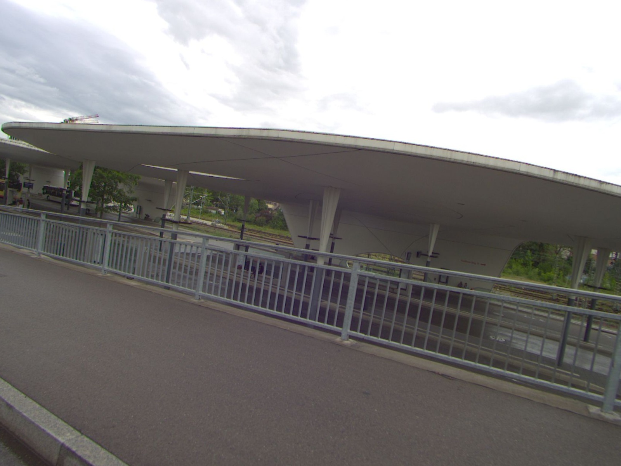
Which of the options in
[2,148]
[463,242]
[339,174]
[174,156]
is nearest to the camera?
[339,174]

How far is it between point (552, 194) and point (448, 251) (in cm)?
3253

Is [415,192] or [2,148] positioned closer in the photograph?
[415,192]

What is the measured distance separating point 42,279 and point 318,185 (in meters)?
11.4

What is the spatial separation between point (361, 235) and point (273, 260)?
43939 millimetres

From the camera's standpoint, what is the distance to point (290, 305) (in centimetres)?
2443

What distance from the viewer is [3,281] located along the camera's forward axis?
5831mm

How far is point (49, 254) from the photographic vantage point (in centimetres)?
804

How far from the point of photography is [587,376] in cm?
1928

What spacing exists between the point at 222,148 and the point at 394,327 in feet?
48.4

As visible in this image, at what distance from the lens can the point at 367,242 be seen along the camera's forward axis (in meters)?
48.1

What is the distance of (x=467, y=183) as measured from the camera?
11935 mm

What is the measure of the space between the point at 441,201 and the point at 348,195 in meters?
4.97

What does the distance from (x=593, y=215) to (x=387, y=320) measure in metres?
12.7

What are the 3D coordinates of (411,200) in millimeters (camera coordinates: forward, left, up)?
(16298, -4239, 1284)

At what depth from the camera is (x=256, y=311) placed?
21.6 metres

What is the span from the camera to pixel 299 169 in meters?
13.5

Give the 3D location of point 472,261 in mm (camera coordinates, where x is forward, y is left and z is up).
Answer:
(42055, -17571, -3006)

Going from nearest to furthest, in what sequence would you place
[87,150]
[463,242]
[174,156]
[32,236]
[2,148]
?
1. [32,236]
2. [174,156]
3. [87,150]
4. [2,148]
5. [463,242]

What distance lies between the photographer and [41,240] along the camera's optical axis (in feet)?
27.2

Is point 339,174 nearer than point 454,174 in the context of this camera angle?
No

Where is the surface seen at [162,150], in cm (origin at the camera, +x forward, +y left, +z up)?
(1605, 625, 334)

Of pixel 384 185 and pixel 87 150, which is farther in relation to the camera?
pixel 87 150
